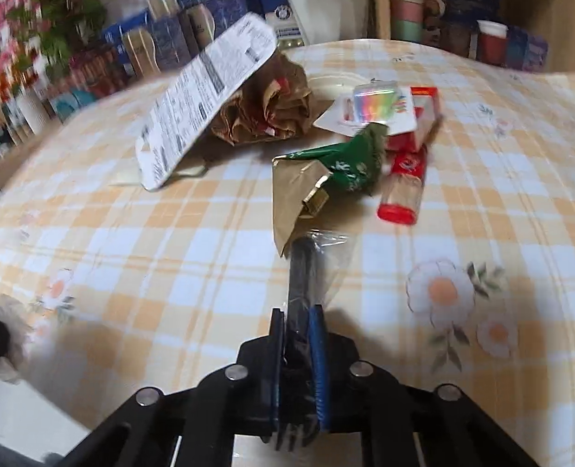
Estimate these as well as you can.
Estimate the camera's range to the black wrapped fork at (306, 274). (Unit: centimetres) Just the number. 14.0
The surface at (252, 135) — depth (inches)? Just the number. 7.9
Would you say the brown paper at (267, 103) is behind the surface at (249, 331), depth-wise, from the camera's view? yep
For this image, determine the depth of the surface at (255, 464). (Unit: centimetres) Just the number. 9.1
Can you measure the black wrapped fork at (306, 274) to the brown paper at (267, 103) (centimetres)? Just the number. 11.9
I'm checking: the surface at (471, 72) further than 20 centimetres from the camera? yep
